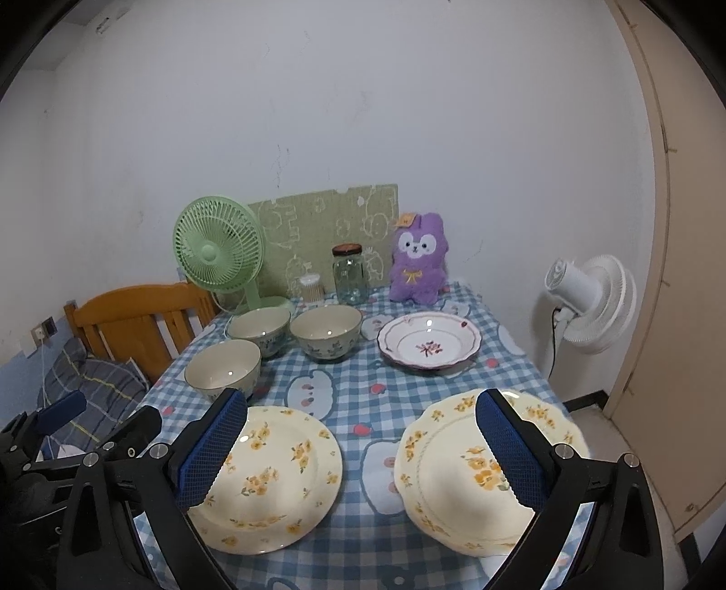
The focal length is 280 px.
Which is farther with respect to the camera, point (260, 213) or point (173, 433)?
point (260, 213)

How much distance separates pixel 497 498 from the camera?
0.686 feet

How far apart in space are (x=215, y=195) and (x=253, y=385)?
1.199 feet

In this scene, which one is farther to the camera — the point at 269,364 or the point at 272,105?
the point at 272,105

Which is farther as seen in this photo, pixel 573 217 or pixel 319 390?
pixel 573 217

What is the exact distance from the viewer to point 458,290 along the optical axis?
69.7 cm

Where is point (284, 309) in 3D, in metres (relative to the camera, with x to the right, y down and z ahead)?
(-0.150, -0.004, 0.538)

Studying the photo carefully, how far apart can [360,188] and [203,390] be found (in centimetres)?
57.2

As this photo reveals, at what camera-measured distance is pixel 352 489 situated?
0.255 m

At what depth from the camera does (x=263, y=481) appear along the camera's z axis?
0.262 meters

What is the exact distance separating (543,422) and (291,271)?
26.72 inches

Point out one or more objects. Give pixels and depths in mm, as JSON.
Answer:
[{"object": "red-trimmed plate", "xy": [429, 342], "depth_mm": 489}, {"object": "scalloped yellow-flower plate", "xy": [454, 472], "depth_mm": 250}, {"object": "white floor fan", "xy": [586, 303], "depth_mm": 558}]

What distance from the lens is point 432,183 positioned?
0.645 m

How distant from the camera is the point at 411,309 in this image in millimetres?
622

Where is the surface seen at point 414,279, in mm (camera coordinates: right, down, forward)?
(124, -74, 627)

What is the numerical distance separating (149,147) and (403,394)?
96.3 cm

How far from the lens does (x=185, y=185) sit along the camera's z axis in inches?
24.76

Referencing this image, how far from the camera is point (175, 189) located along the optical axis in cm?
63.1
